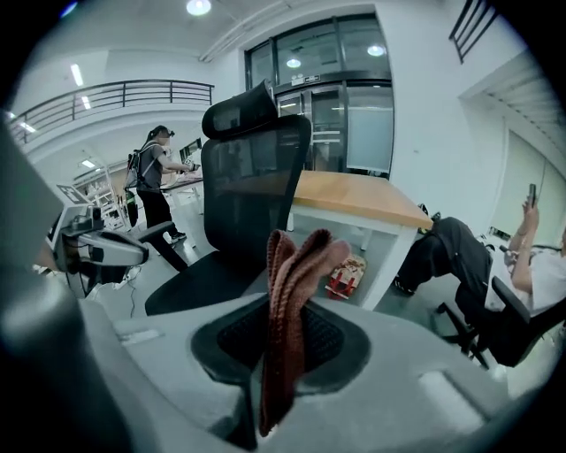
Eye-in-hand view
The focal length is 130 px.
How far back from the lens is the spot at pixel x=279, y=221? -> 406 mm.
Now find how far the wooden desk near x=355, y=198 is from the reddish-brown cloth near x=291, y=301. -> 407 mm.
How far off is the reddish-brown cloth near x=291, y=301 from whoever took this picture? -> 79 mm.
